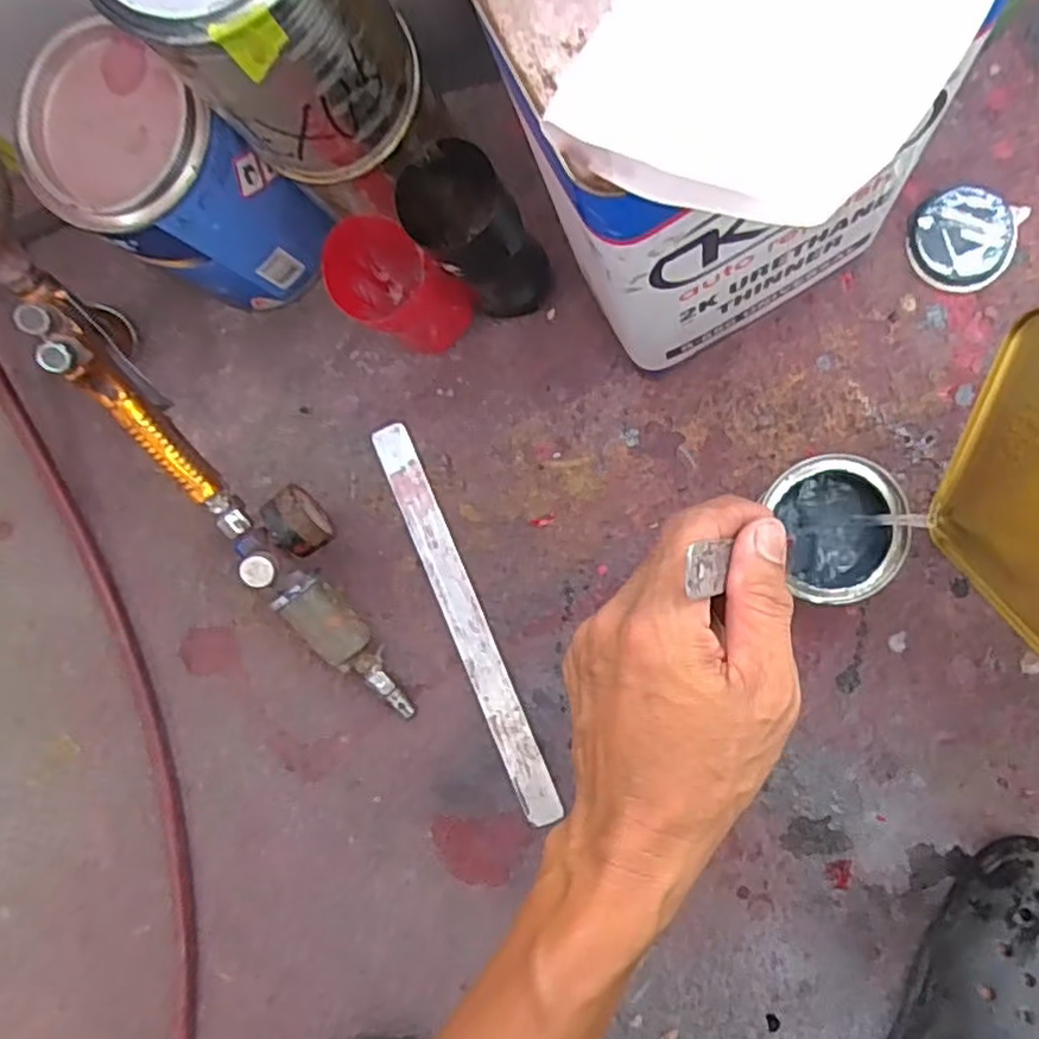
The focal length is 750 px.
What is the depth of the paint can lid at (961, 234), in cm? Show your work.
Opposite edges: (905, 240), (1017, 240)
Real span ≈ 6.8 cm
Span in the image = 1017 − 905 = 112 px
Depth = focal length × real span ÷ span in the image = 750 × 6.8 ÷ 112 = 45.5 cm
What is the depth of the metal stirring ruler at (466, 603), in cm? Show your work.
Opposite edges: (385, 426), (549, 825)
Real span ≈ 28.8 cm
Span in the image = √((549 − 385)² + (825 − 426)²) = 431 px
Depth = focal length × real span ÷ span in the image = 750 × 28.8 ÷ 431 = 50.1 cm
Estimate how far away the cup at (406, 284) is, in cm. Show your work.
Opposite edges: (330, 231), (455, 345)
Real span ≈ 9.8 cm
Span in the image = √((455 − 330)² + (345 − 231)²) = 169 px
Depth = focal length × real span ÷ span in the image = 750 × 9.8 ÷ 169 = 43.5 cm
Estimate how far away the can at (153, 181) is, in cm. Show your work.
Opposite edges: (33, 63), (294, 302)
Real span ≈ 21.1 cm
Span in the image = √((294 − 33)² + (302 − 63)²) = 354 px
Depth = focal length × real span ÷ span in the image = 750 × 21.1 ÷ 354 = 44.7 cm
